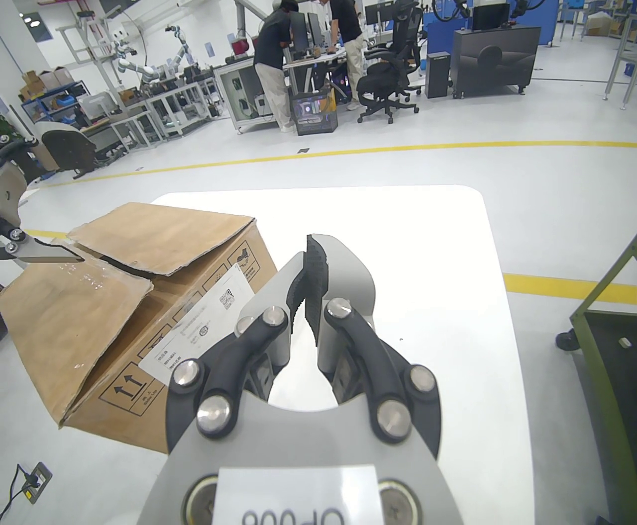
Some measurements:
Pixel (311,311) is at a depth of 12 cm.
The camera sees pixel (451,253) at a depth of 38 cm.
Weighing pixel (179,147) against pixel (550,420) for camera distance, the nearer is pixel (550,420).
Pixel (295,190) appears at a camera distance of 66 cm.
